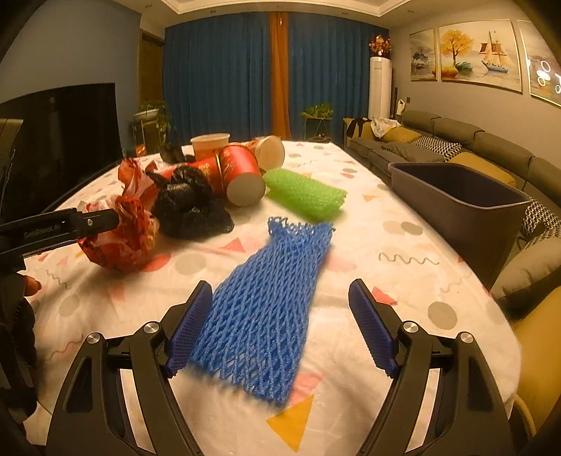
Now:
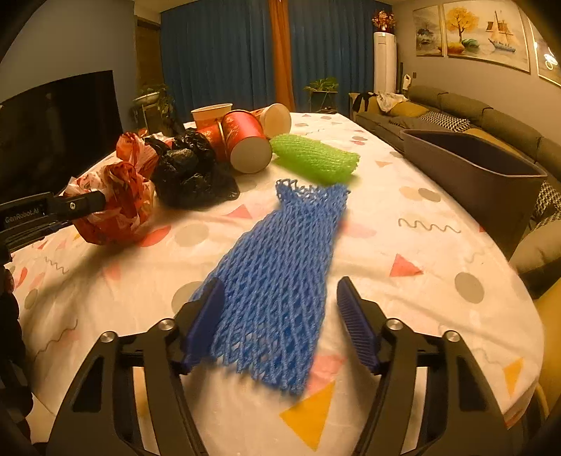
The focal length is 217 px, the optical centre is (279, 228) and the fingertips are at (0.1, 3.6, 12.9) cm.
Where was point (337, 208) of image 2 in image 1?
[322, 245]
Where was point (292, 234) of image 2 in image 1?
[281, 269]
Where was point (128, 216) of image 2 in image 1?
[132, 249]
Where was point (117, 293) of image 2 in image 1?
[122, 313]
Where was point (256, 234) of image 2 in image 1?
[249, 267]
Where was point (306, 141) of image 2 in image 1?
[297, 176]
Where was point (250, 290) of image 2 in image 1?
[243, 316]
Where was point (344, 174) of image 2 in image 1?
[332, 210]
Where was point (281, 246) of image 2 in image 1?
[271, 279]
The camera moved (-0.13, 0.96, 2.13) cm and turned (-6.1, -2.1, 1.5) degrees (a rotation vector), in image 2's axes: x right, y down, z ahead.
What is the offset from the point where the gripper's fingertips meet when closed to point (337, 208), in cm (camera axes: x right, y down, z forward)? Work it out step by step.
Same point in image 1: (322, 245)
Lens distortion: too large to triangulate
Estimated depth ≈ 17.2 cm
Right of the camera ≈ 4.8 cm
Down from the camera ≈ -1.7 cm
From the fingertips = (right, down, depth) − fingertips = (4.8, -1.7, 17.2) − (0.1, 3.6, 12.9) = (4.7, -5.3, 4.3) cm
Would the fingertips close on that exact spot? no
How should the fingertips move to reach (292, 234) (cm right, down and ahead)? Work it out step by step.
Same point in image 1: (281, 269)
Lens distortion: small
Without the rotation = (281, 269) rotated by (6.1, 2.1, -1.5) degrees = (290, 245)
Disparity in y = 245 − 234 = 11 px
Pixels from centre = 245 − 228 = 17 px
Depth = (focal length × move down − pixels from centre × move ahead) / disparity = (217 × 0.96 − 17 × 2.13) / 11 = (208.32 − 36.21) / 11 = 172.11 / 11 = 15.6 cm
Right of the camera = (x − centre x) × depth / focal length = (292 − 279) × 15.6 / 217 = 0.9 cm
Down from the camera = (y − centre y) × depth / focal length = (234 − 228) × 15.6 / 217 = 0.4 cm
From the fingertips = (right, down, depth) − fingertips = (0.9, 0.4, 15.6) − (0.1, 3.6, 12.9) = (0.8, -3.2, 2.7) cm
Would the fingertips close on that exact spot? no
